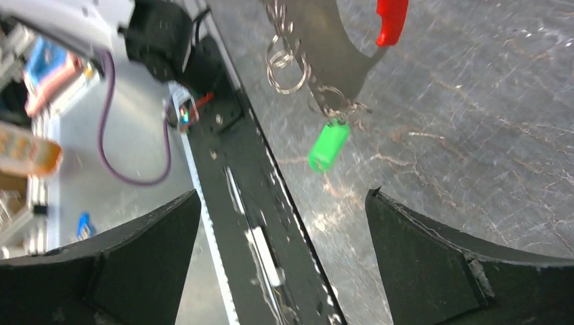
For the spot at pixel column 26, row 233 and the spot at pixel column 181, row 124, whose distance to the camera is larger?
the spot at pixel column 26, row 233
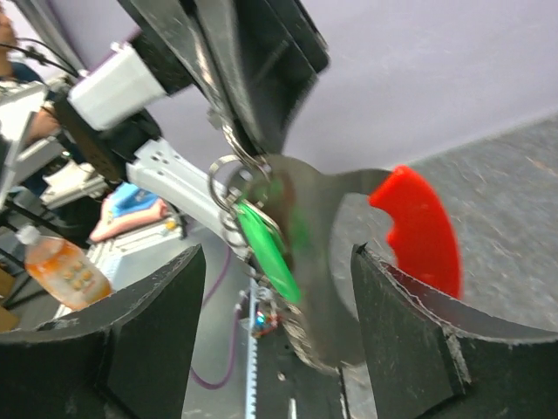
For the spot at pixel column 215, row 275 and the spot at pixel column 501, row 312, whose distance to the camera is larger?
the spot at pixel column 215, row 275
